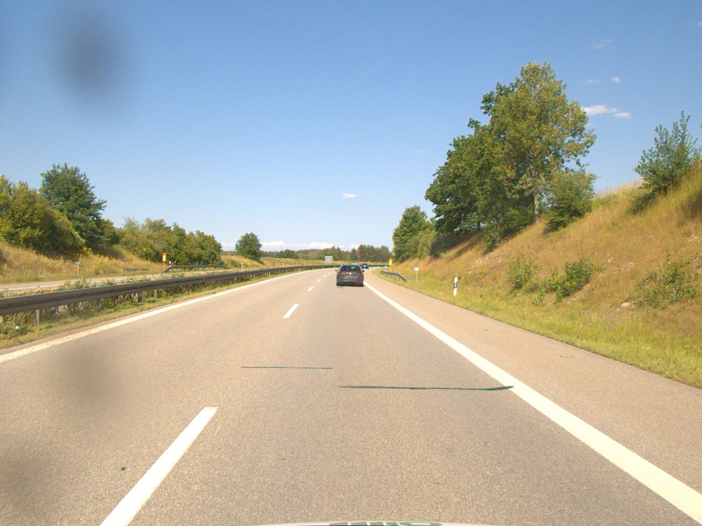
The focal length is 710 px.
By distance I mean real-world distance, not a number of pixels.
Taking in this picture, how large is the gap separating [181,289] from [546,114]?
31.6 meters

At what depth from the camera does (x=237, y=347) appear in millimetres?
12146

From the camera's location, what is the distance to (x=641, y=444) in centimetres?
610

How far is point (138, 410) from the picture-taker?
23.1ft

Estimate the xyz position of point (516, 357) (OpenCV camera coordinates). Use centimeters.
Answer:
(272, 149, 1168)

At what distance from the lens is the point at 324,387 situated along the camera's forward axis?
28.3 ft

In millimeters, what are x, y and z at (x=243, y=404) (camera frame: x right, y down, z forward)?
(-1121, 1405, 7358)

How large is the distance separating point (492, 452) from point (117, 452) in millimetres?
2983

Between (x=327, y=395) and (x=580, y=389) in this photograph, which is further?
(x=580, y=389)

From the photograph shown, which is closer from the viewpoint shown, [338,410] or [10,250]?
[338,410]

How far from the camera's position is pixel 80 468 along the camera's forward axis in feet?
16.8

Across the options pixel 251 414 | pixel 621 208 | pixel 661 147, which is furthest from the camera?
pixel 621 208

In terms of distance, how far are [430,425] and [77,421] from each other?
3.27 metres

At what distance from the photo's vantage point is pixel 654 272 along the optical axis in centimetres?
2287

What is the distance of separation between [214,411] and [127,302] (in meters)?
15.6

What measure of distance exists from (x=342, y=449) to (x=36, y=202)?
201ft

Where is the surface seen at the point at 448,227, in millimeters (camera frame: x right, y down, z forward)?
(10851, -3779, 78652)

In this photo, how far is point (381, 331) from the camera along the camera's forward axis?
51.5 ft

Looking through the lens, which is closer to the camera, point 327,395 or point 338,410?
point 338,410

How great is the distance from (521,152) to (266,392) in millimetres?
47880

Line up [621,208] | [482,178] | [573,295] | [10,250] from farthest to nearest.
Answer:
[482,178] → [10,250] → [621,208] → [573,295]

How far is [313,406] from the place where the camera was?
7.50 m

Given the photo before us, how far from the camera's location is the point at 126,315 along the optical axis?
17686 mm
